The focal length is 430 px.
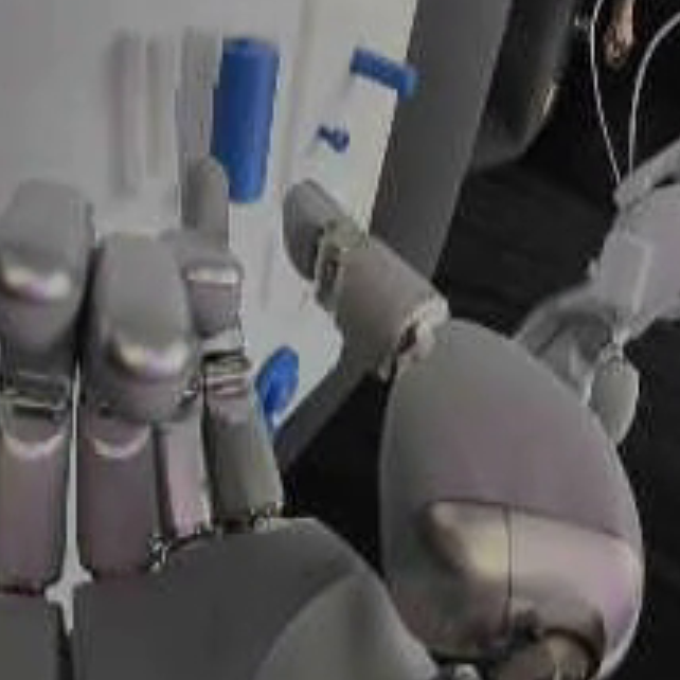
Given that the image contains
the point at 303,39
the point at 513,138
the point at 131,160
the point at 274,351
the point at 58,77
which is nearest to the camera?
the point at 58,77

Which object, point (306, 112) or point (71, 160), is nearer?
point (71, 160)

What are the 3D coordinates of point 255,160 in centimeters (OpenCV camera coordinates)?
(-3.6, -6.3, 17.7)

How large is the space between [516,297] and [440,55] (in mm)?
1533

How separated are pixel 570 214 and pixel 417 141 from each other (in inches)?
100.55

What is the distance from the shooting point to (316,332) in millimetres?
416

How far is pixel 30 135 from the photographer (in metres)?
0.110

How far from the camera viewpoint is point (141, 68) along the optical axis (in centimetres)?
13.4

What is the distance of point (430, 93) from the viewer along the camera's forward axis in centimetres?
41.8

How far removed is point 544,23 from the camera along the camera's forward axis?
1.142 m

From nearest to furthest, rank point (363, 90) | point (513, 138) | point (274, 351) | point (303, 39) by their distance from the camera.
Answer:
point (303, 39) < point (363, 90) < point (274, 351) < point (513, 138)

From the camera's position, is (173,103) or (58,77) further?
(173,103)

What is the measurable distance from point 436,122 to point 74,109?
0.439m

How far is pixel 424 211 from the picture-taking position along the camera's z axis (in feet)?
1.966

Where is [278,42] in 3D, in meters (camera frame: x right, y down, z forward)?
(-0.029, -0.118, 0.189)

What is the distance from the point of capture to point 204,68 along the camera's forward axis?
15.9 cm

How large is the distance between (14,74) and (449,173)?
0.620 metres

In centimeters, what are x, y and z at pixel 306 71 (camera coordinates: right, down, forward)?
(-1.7, -12.0, 21.7)

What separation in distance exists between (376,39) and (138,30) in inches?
7.53

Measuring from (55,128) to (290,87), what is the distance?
0.131 m

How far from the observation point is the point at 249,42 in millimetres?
153

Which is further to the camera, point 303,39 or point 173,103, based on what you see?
point 303,39

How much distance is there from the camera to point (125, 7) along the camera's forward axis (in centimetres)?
11.7
